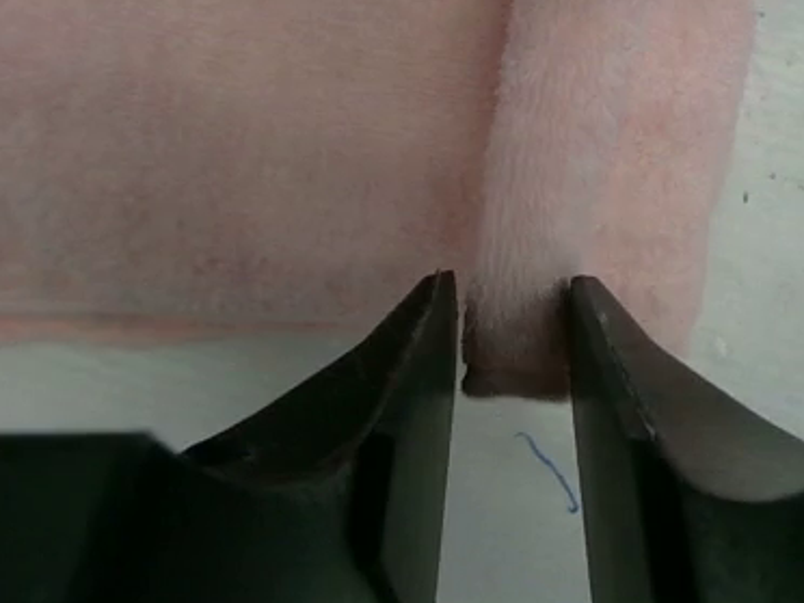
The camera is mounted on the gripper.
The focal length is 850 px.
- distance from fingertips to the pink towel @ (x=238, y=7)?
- 3.5 inches
